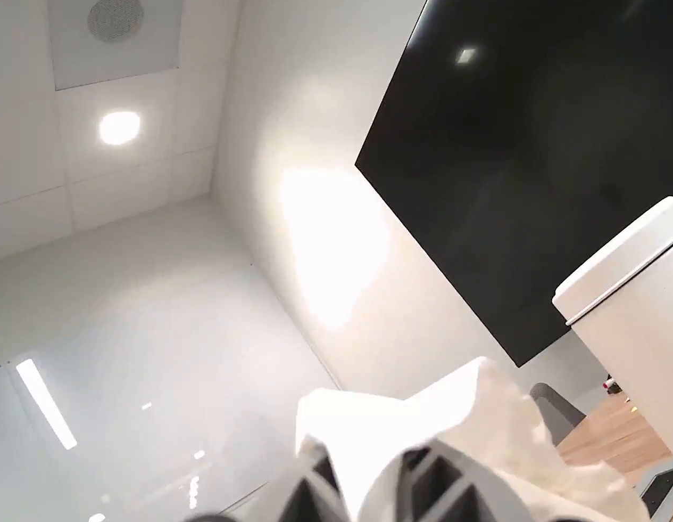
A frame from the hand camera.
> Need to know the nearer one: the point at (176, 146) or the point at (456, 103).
the point at (456, 103)
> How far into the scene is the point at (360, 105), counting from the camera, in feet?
6.6 ft
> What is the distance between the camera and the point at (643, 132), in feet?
3.5 ft
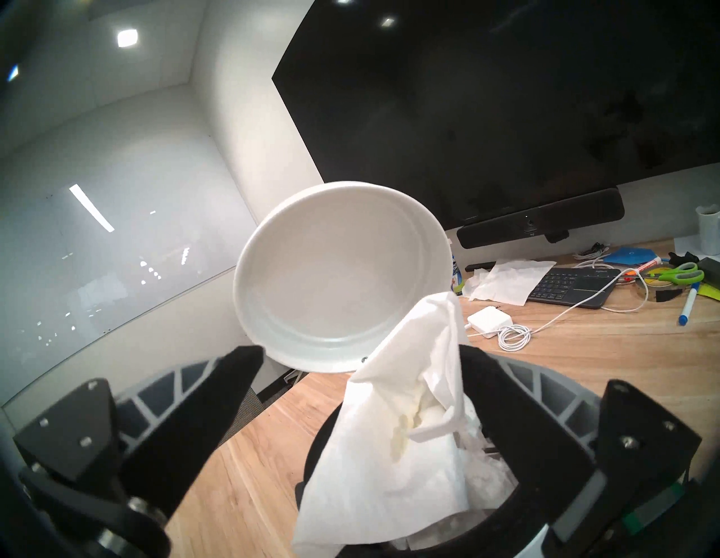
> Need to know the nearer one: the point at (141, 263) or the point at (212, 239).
the point at (141, 263)
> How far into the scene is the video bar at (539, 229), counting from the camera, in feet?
2.3 ft
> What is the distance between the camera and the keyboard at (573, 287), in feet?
1.9 ft
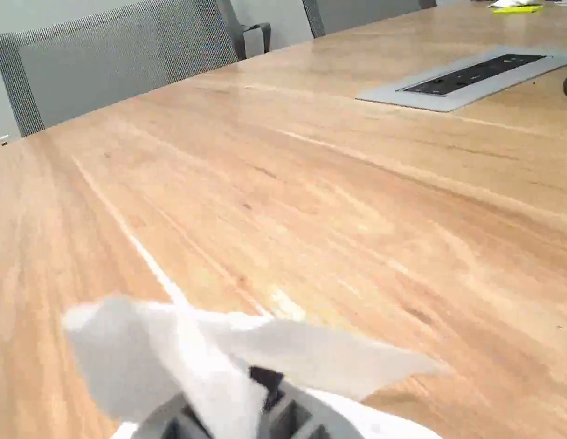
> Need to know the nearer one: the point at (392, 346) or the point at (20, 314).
the point at (392, 346)
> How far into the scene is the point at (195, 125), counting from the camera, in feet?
1.7 ft
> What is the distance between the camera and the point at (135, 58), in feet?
2.9 ft
